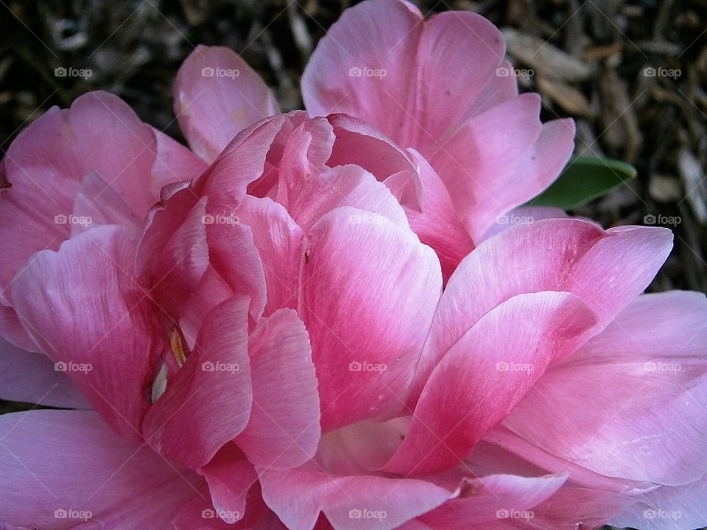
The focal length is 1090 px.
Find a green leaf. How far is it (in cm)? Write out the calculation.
Location: (585, 181)
Edges: (526, 205), (630, 165)
Apparent span = √((630 − 526)² + (205 − 165)²) = 111 px
Real span ≈ 2.8 cm
Distance from the camera = focal length × real span / apparent span = 1090 × 2.8 / 111 = 27.5 cm
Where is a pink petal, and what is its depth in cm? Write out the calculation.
Location: (546, 269)
Edges: (438, 309), (670, 234)
Apparent span = √((670 − 438)² + (309 − 234)²) = 244 px
Real span ≈ 4.4 cm
Distance from the camera = focal length × real span / apparent span = 1090 × 4.4 / 244 = 19.7 cm
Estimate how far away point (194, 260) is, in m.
0.193
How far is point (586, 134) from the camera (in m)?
0.374
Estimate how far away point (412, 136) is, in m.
0.233
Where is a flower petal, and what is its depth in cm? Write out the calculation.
Location: (366, 313)
Edges: (359, 419), (370, 213)
Apparent span = √((370 − 359)² + (419 − 213)²) = 206 px
Real span ≈ 3.6 cm
Distance from the camera = focal length × real span / apparent span = 1090 × 3.6 / 206 = 19.0 cm
